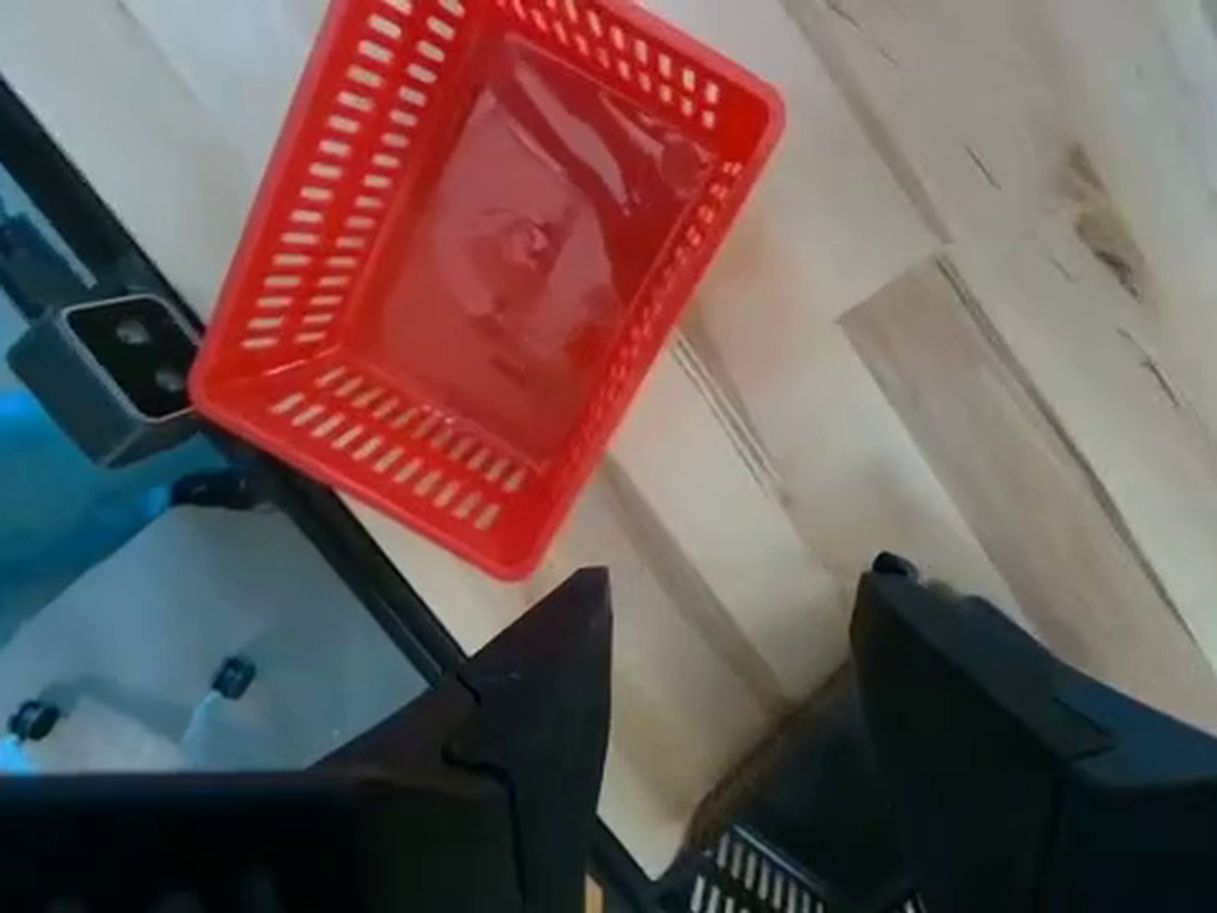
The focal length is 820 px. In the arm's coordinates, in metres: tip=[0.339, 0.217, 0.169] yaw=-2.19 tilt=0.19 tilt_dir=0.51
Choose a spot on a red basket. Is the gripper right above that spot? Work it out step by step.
Red basket: at (528, 140)
Going straight down, the gripper lands at: (776, 373)
Gap right in the picture: about -0.081 m
Gap up in the picture: about 0.074 m
Picture right, in the arm's axes = (cos(yaw), sin(yaw)) = (cos(-2.19), sin(-2.19)) = (-0.580, -0.814)
Picture up, in the arm's axes = (-sin(yaw), cos(yaw)) = (0.814, -0.580)
Move = gap right * picture right + gap up * picture up = -0.081 * (-0.580, -0.814) + 0.074 * (0.814, -0.580) = (0.107, 0.023) m
New position = tip + move = (0.339, 0.217) + (0.107, 0.023) = (0.446, 0.240) m
Length of the move = sqrt(0.107^2 + 0.023^2) = 0.109 m
Lined up (within 0.02 m)? 0.109 >= 0.02, so no
